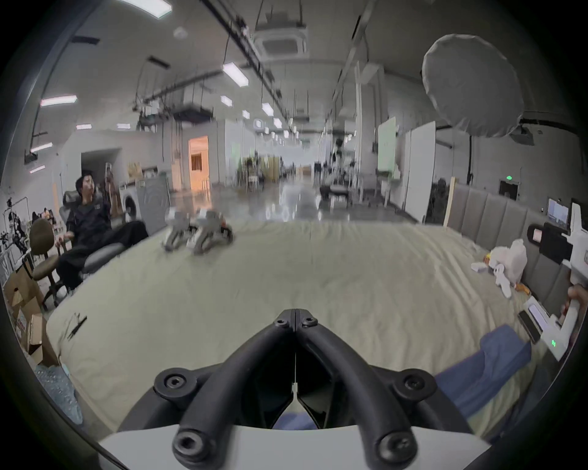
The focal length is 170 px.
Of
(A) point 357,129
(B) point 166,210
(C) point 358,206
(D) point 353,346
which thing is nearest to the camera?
(D) point 353,346

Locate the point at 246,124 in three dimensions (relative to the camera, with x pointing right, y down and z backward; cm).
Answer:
(-206.4, -476.6, -627.9)

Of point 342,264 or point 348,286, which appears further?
point 342,264

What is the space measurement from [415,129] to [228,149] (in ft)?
20.36

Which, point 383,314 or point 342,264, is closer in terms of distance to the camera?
point 383,314

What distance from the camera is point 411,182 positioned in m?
2.76

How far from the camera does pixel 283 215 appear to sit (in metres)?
3.09

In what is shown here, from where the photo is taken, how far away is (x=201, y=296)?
0.41 metres

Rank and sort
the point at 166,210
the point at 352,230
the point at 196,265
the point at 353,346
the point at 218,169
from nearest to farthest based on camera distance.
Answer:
1. the point at 353,346
2. the point at 196,265
3. the point at 352,230
4. the point at 166,210
5. the point at 218,169

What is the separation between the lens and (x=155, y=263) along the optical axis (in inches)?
21.64

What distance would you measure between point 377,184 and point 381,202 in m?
0.73

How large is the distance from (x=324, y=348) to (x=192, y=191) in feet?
23.83

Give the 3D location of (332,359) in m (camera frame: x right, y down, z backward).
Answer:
(0.016, 0.052, -0.060)

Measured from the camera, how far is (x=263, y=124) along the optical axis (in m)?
6.28

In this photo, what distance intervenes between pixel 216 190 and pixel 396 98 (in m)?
7.62

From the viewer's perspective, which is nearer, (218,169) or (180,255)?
(180,255)

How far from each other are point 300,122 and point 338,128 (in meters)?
1.61

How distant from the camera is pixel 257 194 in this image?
487.2 centimetres

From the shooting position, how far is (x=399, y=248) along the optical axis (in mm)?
695

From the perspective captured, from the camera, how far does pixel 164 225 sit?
209.5 cm

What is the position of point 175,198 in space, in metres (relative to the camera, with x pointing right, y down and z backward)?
(-3.992, -1.239, -4.889)

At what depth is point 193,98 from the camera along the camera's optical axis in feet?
14.26

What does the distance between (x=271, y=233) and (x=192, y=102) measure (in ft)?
21.67
